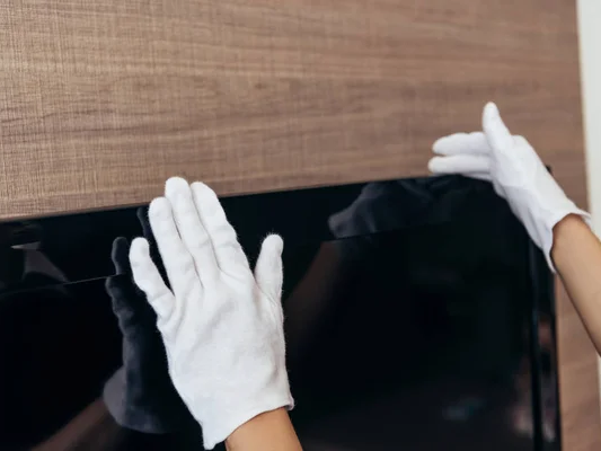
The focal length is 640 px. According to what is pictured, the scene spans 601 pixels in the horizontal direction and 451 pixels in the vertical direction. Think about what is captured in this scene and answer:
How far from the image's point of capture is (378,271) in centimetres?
71

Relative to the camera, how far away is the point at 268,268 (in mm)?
611

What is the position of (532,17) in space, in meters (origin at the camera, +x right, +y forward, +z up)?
(0.41, 1.13, 0.37)

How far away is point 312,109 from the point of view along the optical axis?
0.86 meters

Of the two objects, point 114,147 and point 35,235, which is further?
point 114,147

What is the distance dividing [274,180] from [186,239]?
28 cm

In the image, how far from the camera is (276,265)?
615 millimetres

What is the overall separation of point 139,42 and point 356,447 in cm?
51

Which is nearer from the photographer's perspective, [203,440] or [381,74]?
[203,440]

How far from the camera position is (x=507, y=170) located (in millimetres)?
814

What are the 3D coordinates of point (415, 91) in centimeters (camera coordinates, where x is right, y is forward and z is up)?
(17, 97, 20)

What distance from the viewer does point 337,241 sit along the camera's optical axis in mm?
668

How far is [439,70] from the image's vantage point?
1.00 m

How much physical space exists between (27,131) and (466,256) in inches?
20.3

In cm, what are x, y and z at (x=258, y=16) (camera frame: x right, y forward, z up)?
(-5, 81, 26)

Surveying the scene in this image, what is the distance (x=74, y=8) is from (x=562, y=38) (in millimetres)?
885

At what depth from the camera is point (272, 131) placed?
2.73ft

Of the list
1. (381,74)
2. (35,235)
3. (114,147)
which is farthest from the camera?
(381,74)

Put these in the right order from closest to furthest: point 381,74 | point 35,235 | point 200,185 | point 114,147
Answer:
point 35,235
point 200,185
point 114,147
point 381,74

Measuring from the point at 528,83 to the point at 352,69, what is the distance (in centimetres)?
40

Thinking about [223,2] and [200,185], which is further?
[223,2]

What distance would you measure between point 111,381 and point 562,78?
3.27 feet

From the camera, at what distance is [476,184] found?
80 centimetres
